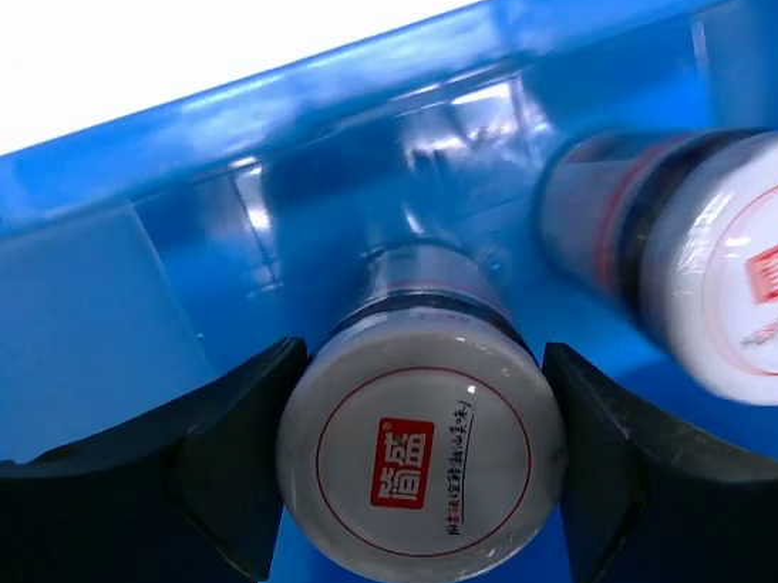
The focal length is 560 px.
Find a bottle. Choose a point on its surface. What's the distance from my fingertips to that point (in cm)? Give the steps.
Where the fingertips would meet: pixel (424, 354), depth: about 14.9 cm
Bottle: pixel (421, 448), depth: about 10.7 cm
Ahead = object depth - fingertip depth = 10.7 - 14.9 = -4.2 cm
Right of the fingertips: about 0.1 cm
Down from the fingertips: about 1.3 cm
Distance = sqrt(ahead^2 + right^2 + down^2) = sqrt((-4.2)^2 + 0.1^2 + 1.3^2) = 4.4 cm
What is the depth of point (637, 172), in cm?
13.8
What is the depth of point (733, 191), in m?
0.108
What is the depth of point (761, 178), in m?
0.108
